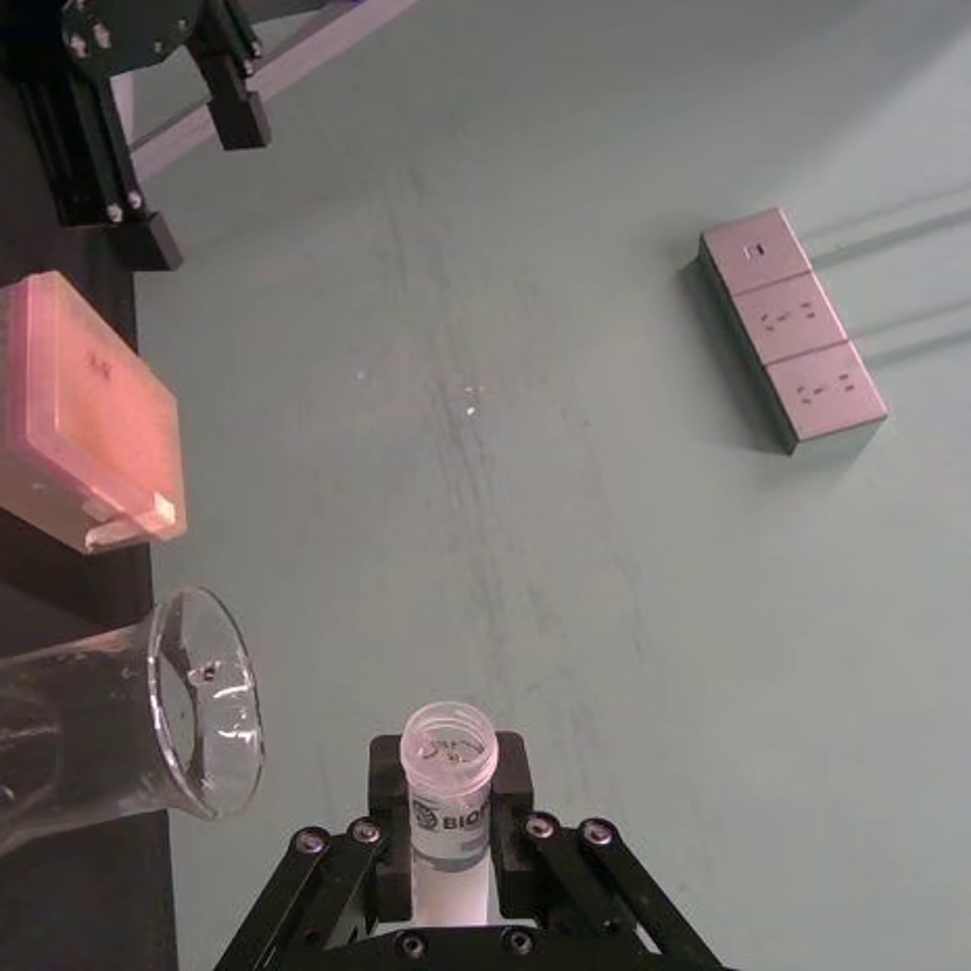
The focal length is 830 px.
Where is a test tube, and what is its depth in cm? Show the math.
Pixel: (447, 746)
Edge pixels: (410, 814), (489, 814)
Span in the image = 489 − 410 = 79 px
Actual span ≈ 1.4 cm
Depth = focal length × actual span ÷ span in the image = 830 × 1.4 ÷ 79 = 14.7 cm
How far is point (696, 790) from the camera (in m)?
0.684
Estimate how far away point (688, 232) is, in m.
0.881
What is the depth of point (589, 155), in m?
0.944
